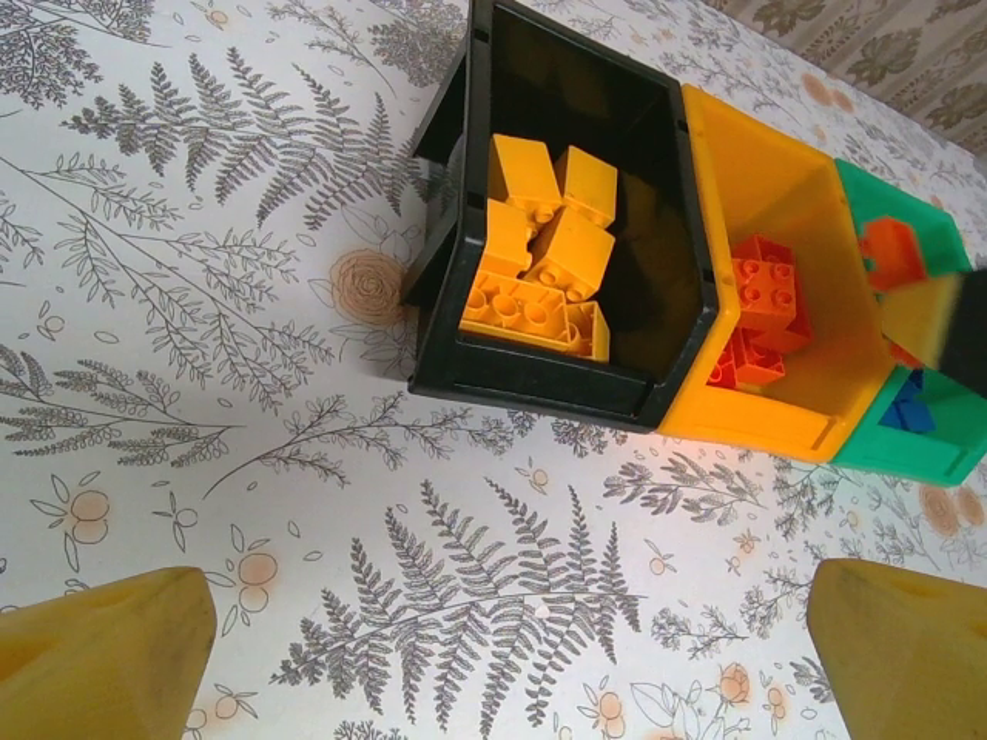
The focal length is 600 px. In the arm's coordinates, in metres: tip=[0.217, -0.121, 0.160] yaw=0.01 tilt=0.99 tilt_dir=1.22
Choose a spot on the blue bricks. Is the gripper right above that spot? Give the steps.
Blue bricks: pixel (910, 407)
Going straight down, the gripper lands at: (315, 630)
Error right in the image ≈ 0.345 m
Error up in the image ≈ 0.130 m
Image right, in the arm's axes = (cos(yaw), sin(yaw)) = (cos(0.01), sin(0.01)) = (1.000, 0.010)
Image up, in the arm's axes = (-sin(yaw), cos(yaw)) = (-0.010, 1.000)
Move = error right × image right + error up × image up = 0.345 × (1.000, 0.010) + 0.130 × (-0.010, 1.000) = (0.344, 0.133) m
Goal = tip + move = (0.217, -0.121) + (0.344, 0.133) = (0.561, 0.012) m
Length of the move = √(0.344² + 0.133²) = 0.369 m
Lined up (within 0.02 m)? 0.369 ≥ 0.02, so no
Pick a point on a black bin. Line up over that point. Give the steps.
Black bin: pixel (540, 393)
Going straight down, the gripper lands at: (315, 630)
Error right in the image ≈ 0.075 m
Error up in the image ≈ 0.091 m
Image right, in the arm's axes = (cos(yaw), sin(yaw)) = (cos(0.01), sin(0.01)) = (1.000, 0.010)
Image up, in the arm's axes = (-sin(yaw), cos(yaw)) = (-0.010, 1.000)
Move = error right × image right + error up × image up = 0.075 × (1.000, 0.010) + 0.091 × (-0.010, 1.000) = (0.074, 0.092) m
Goal = tip + move = (0.217, -0.121) + (0.074, 0.092) = (0.291, -0.029) m
Length of the move = √(0.074² + 0.092²) = 0.118 m
Lined up before moving (within 0.02 m)? 0.118 ≥ 0.02, so no
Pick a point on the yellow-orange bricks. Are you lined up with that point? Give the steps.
Yellow-orange bricks: pixel (540, 247)
Going straight down, the gripper lands at: (315, 630)
Error right in the image ≈ 0.083 m
Error up in the image ≈ 0.174 m
Image right, in the arm's axes = (cos(yaw), sin(yaw)) = (cos(0.01), sin(0.01)) = (1.000, 0.010)
Image up, in the arm's axes = (-sin(yaw), cos(yaw)) = (-0.010, 1.000)
Move = error right × image right + error up × image up = 0.083 × (1.000, 0.010) + 0.174 × (-0.010, 1.000) = (0.081, 0.175) m
Goal = tip + move = (0.217, -0.121) + (0.081, 0.175) = (0.298, 0.054) m
Length of the move = √(0.081² + 0.175²) = 0.193 m
Lined up (within 0.02 m)? 0.193 ≥ 0.02, so no
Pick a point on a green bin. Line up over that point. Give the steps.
Green bin: pixel (926, 447)
Going straight down, the gripper lands at: (315, 630)
Error right in the image ≈ 0.335 m
Error up in the image ≈ 0.099 m
Image right, in the arm's axes = (cos(yaw), sin(yaw)) = (cos(0.01), sin(0.01)) = (1.000, 0.010)
Image up, in the arm's axes = (-sin(yaw), cos(yaw)) = (-0.010, 1.000)
Move = error right × image right + error up × image up = 0.335 × (1.000, 0.010) + 0.099 × (-0.010, 1.000) = (0.334, 0.102) m
Goal = tip + move = (0.217, -0.121) + (0.334, 0.102) = (0.551, -0.019) m
Length of the move = √(0.334² + 0.102²) = 0.349 m
Lined up before moving (within 0.02 m)? 0.349 ≥ 0.02, so no
